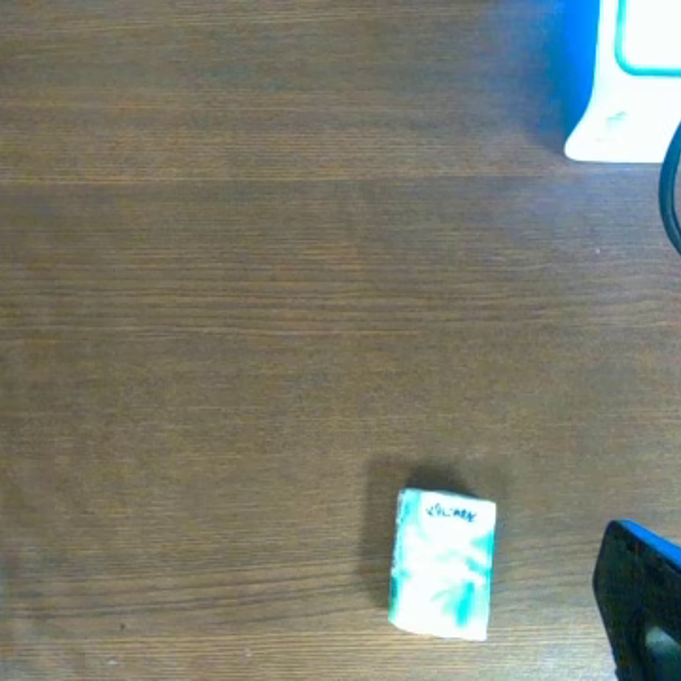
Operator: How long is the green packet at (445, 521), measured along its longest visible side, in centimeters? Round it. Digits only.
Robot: 8
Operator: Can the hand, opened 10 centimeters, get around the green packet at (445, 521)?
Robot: Yes.
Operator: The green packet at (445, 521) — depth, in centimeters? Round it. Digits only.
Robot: 35
